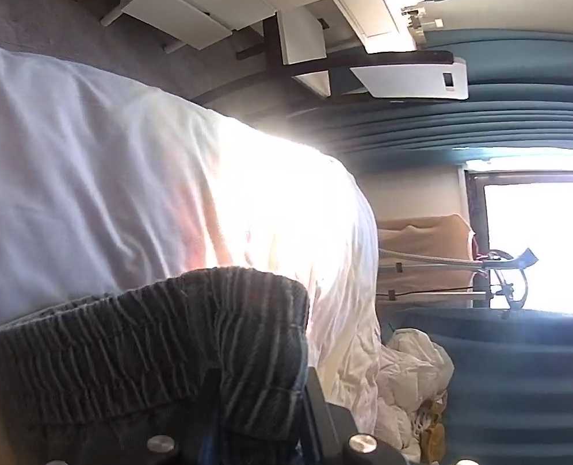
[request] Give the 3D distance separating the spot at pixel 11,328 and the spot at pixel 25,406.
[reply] about 4.0 cm
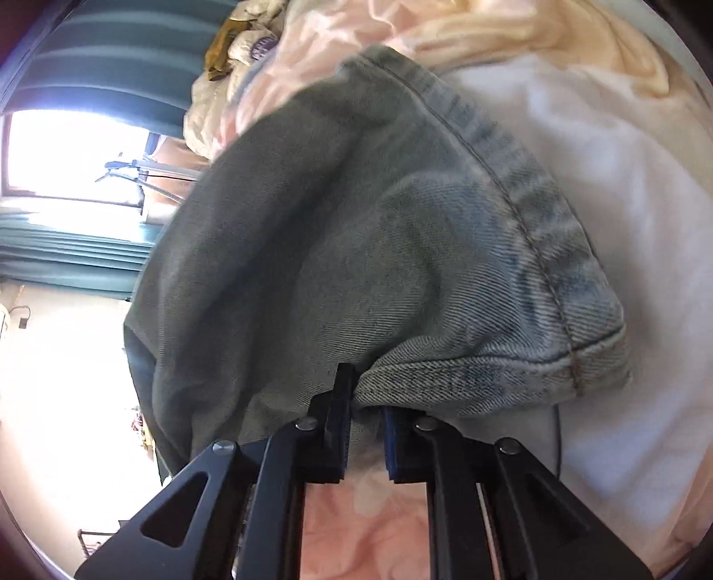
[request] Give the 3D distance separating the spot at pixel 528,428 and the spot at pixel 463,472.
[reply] about 4.8 cm
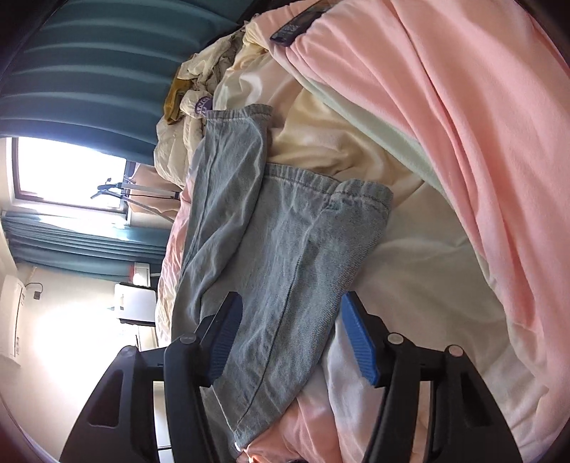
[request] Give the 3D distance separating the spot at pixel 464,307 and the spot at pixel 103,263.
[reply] about 236.7 cm
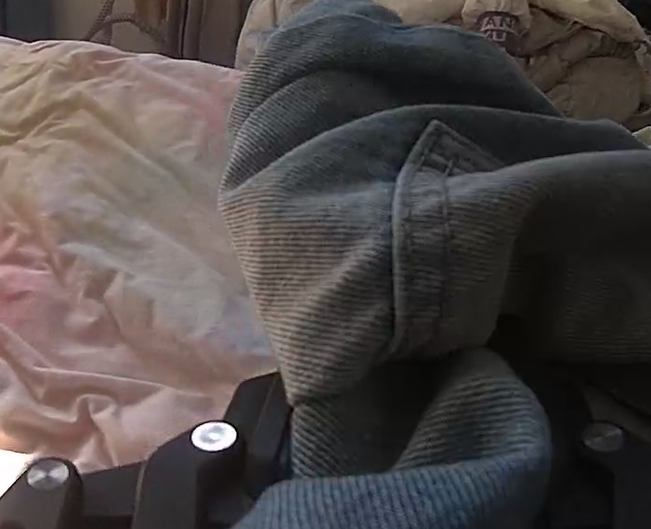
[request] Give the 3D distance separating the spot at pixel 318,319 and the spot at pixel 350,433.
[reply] about 2.0 cm
